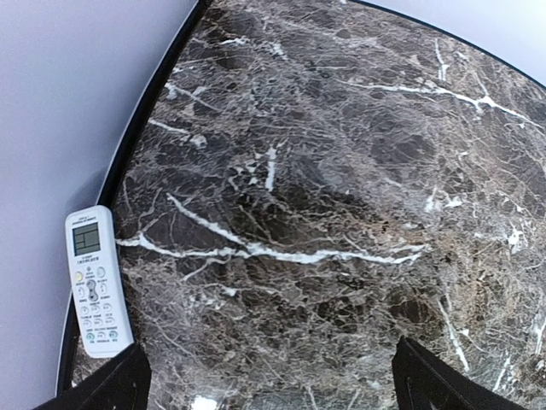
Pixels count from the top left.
The distance between the lens and the spot at (328, 53) is 28 cm.
The estimated depth of the spot at (24, 231) from the camera is 17 cm.
Relative to the camera, the spot at (164, 182) sits at a depth of 25 cm.
distance from the spot at (164, 182) to the spot at (205, 338) is roughly 14 cm
The distance of the spot at (294, 161) from the spot at (24, 231) is about 23 cm.
Relative to the camera, the spot at (205, 338) sits at a depth of 22 cm.
The distance of the spot at (282, 50) from the spot at (328, 53) is about 5 cm.
Along the camera's viewing axis, the spot at (294, 161) is 25 cm out.
